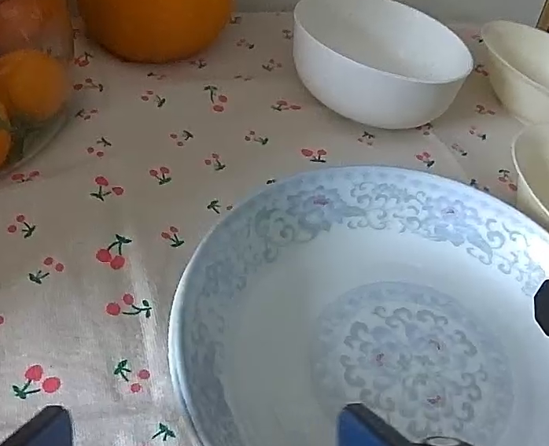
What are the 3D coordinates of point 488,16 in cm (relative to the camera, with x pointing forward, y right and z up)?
(52.9, 21.5, 20.6)

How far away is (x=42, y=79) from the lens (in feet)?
0.877

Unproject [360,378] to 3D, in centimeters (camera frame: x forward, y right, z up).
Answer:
(21.1, 3.3, -5.7)

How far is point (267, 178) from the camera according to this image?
0.295 meters

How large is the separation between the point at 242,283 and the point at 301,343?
3.2 centimetres

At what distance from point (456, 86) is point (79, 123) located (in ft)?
0.684

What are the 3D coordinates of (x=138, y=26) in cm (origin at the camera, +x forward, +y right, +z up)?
(32.3, -7.7, 11.6)

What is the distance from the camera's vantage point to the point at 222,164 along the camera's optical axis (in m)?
0.297

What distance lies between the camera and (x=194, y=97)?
327 millimetres

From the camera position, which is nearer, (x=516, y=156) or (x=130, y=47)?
(x=516, y=156)

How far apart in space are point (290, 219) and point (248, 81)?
14.4 cm

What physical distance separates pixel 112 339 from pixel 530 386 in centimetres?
16.6

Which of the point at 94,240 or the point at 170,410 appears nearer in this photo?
the point at 170,410

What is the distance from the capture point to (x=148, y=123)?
304mm

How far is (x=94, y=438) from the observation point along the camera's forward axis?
18.1cm

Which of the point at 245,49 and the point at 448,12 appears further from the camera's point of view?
the point at 448,12

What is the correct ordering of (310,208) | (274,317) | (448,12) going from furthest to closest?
(448,12) > (310,208) > (274,317)

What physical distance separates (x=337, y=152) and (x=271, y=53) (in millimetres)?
108

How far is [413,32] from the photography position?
0.371 meters

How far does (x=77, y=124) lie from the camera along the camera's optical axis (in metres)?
0.292

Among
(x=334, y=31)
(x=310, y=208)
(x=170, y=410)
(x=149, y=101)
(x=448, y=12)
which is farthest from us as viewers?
(x=448, y=12)

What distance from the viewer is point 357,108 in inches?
12.59

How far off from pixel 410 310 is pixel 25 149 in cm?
19.5
